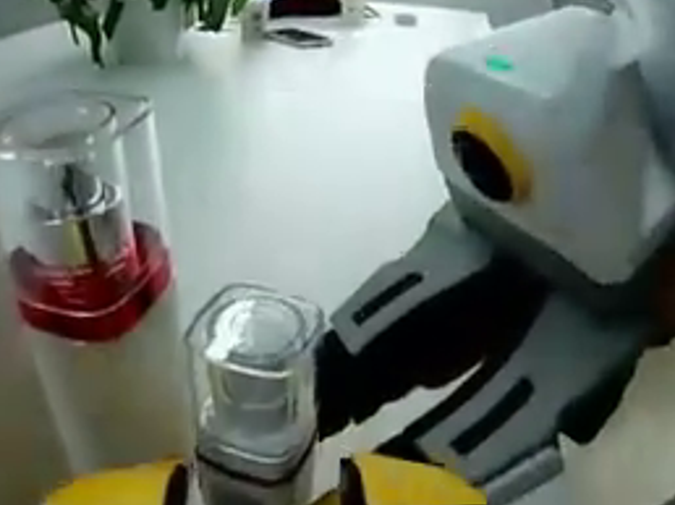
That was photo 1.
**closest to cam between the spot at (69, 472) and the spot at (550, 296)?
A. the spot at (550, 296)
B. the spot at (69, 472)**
B

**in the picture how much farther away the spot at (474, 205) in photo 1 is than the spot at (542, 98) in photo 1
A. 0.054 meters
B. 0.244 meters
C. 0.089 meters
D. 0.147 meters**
A

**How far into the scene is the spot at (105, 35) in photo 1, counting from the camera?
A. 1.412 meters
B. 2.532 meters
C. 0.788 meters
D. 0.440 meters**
C

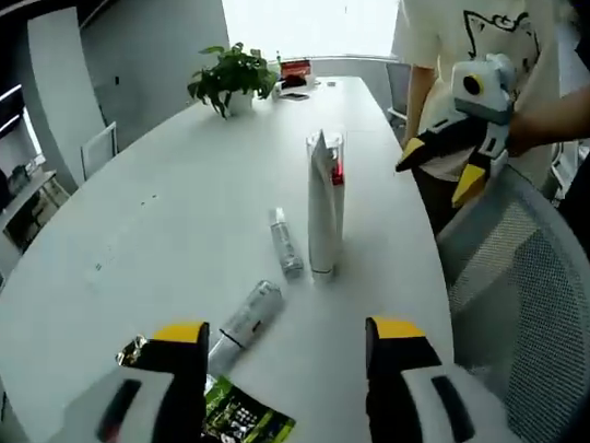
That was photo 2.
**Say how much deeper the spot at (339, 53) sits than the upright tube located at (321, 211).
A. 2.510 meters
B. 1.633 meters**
B

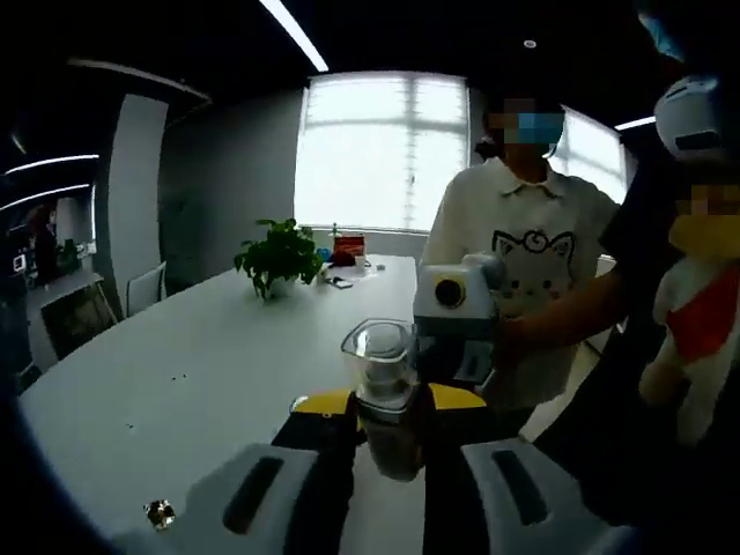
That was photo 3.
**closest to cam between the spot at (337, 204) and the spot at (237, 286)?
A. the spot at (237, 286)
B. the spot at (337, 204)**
A

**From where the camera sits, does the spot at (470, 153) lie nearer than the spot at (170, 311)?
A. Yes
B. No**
B

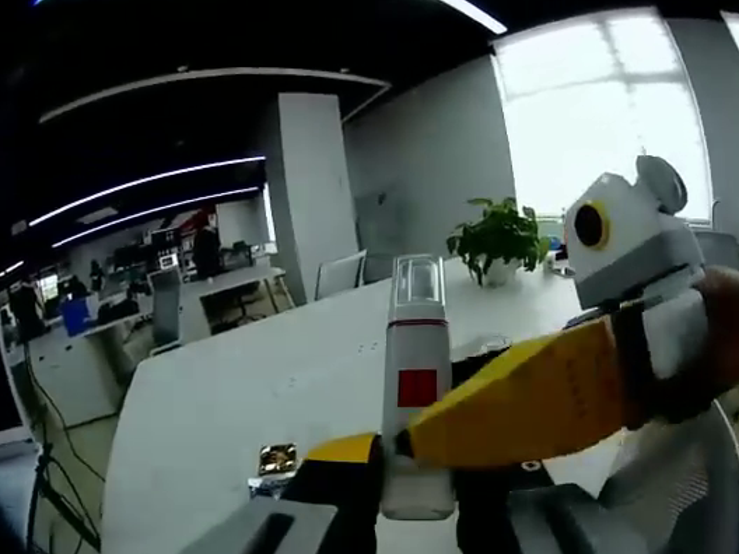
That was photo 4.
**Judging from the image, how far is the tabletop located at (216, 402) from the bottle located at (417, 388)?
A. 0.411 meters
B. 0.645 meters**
B

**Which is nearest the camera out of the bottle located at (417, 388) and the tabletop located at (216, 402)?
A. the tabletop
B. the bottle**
B

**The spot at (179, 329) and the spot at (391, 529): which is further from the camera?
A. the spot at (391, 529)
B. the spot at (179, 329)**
B

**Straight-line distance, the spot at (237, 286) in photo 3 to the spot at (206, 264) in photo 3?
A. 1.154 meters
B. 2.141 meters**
B

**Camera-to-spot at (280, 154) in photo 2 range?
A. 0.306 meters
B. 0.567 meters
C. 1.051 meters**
B

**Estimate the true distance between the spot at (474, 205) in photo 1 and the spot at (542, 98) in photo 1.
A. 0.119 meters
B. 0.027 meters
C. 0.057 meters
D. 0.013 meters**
C

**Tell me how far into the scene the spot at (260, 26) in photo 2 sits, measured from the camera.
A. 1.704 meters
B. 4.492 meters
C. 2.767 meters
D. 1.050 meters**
A

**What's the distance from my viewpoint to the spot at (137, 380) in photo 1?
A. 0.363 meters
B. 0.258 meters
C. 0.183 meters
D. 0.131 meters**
D

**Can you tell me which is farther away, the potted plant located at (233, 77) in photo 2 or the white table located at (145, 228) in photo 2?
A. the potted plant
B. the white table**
A

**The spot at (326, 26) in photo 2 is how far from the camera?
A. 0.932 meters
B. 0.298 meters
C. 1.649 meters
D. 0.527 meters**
C

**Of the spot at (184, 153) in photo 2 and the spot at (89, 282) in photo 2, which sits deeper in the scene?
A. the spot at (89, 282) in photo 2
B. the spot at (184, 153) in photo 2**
B

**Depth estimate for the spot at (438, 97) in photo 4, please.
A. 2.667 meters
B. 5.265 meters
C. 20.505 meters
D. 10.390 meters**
A

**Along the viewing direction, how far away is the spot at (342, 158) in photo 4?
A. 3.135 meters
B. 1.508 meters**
A

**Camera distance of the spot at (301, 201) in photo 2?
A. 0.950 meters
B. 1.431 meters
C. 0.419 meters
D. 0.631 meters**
C

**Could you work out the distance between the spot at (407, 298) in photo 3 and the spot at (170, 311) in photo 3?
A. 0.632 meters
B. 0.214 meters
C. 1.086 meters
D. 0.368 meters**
C

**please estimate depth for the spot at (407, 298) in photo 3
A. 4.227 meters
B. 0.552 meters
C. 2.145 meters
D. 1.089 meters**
D

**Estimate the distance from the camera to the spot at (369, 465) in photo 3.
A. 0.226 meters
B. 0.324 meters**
B

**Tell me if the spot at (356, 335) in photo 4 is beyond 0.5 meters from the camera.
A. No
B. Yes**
B

